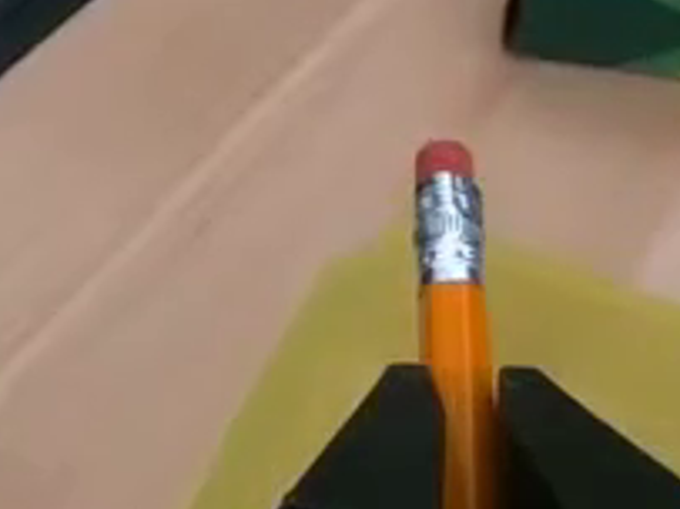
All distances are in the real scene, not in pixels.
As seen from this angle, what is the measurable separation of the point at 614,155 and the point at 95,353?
0.387 ft

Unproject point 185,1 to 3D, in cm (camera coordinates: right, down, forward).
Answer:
(-3.8, -6.3, 27.0)

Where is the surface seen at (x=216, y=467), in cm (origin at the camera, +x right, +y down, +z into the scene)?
(-2.2, 3.8, 19.7)

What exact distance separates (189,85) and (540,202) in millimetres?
86

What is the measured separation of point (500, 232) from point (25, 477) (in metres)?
0.104

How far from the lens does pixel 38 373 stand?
0.210 metres

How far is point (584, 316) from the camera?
213mm

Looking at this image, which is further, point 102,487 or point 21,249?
point 21,249

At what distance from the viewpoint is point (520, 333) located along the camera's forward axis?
0.210 m

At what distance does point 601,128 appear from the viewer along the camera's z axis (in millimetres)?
242

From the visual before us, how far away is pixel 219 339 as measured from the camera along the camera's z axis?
8.40 inches

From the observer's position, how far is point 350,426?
0.297 ft

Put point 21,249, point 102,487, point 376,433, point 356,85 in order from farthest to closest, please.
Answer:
point 356,85 > point 21,249 > point 102,487 > point 376,433

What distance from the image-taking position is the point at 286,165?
0.239m

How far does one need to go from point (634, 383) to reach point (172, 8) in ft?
0.474

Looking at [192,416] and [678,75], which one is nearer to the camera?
[192,416]

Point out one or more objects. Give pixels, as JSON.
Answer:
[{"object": "orange pencil", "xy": [450, 303]}]

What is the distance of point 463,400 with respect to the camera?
100 mm
